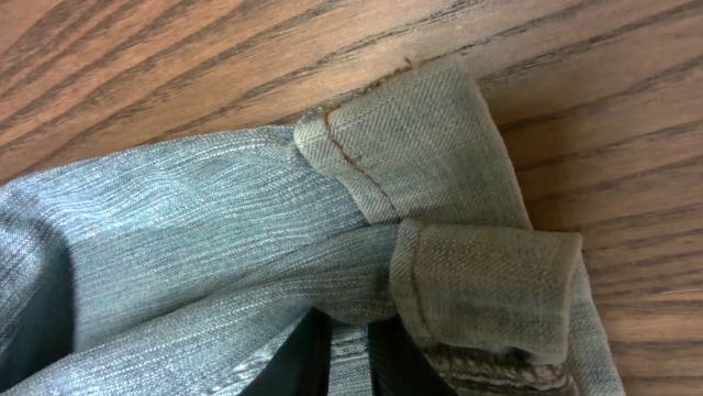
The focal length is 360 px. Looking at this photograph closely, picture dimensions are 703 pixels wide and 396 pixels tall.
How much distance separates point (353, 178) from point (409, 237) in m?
0.020

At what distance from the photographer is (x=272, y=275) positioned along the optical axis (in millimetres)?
99

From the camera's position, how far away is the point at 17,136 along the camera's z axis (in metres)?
0.120

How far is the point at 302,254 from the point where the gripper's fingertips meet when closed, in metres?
0.023

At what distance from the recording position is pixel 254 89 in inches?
3.75

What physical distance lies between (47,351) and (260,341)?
0.090 meters

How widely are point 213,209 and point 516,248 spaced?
0.259 ft

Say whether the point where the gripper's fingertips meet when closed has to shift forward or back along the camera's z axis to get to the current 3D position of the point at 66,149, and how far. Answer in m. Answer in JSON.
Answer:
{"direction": "forward", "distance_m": 0.021}

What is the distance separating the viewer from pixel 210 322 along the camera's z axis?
0.105 meters

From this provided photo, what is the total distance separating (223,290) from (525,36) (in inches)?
4.02

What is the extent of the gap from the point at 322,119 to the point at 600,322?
0.266 ft

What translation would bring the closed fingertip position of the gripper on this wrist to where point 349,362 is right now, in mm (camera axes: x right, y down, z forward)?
(1, 11, 3)

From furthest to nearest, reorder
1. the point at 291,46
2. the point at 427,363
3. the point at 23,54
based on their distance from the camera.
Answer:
the point at 23,54 > the point at 291,46 > the point at 427,363

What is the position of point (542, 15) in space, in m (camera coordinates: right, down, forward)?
(0.042, -0.039, 0.076)

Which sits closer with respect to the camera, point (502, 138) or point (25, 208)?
point (502, 138)

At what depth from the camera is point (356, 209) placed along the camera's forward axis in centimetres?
9.1

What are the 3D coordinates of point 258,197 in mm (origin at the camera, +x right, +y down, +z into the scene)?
(-24, 0, 95)

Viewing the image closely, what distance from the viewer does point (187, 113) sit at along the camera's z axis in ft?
0.334

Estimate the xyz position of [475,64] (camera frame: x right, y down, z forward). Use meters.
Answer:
(0.029, -0.030, 0.081)

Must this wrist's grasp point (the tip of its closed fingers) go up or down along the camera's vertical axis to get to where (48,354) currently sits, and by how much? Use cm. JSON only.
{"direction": "down", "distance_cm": 2.3}

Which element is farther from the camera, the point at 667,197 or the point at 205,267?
the point at 205,267

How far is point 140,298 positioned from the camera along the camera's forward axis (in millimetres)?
114

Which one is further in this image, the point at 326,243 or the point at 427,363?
the point at 326,243

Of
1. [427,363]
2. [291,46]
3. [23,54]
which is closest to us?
[427,363]

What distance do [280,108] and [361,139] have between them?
2.6cm

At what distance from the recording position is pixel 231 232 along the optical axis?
10.1cm

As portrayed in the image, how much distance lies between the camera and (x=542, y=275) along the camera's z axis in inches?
2.97
